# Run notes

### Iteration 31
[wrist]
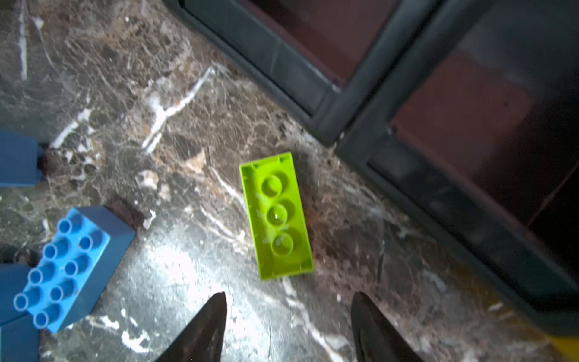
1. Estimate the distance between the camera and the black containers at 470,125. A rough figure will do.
5 in

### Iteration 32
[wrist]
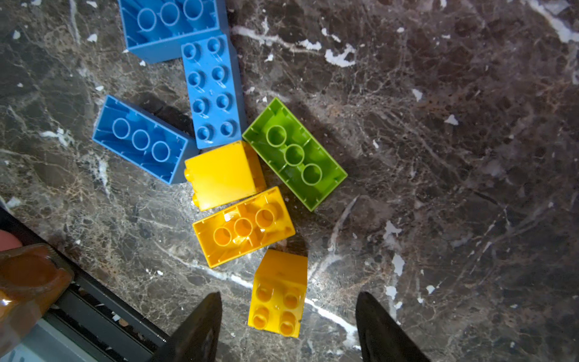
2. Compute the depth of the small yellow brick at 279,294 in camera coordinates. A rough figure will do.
5 in
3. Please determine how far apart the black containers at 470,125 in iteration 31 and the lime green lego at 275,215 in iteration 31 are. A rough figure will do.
5 in
